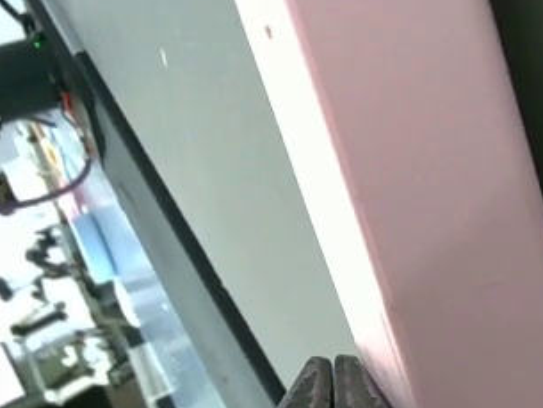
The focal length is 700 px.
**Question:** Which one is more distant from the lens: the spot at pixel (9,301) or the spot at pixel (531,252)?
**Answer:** spot at pixel (9,301)

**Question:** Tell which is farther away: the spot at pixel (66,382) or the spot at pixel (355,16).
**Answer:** spot at pixel (66,382)

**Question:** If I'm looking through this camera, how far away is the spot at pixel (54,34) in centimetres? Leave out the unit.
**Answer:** 60

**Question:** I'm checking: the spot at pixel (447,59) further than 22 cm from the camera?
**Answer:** no

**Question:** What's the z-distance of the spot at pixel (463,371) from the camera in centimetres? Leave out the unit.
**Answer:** 10

